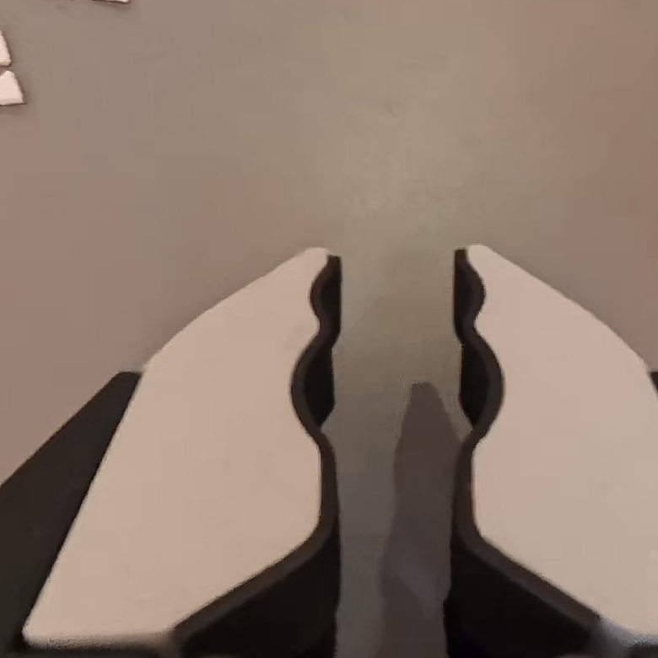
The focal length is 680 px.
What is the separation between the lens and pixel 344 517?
0.168 meters

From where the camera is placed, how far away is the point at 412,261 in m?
0.185

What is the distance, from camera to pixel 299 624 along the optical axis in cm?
7.4

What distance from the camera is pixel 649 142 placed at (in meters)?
0.195

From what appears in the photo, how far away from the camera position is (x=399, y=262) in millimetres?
185
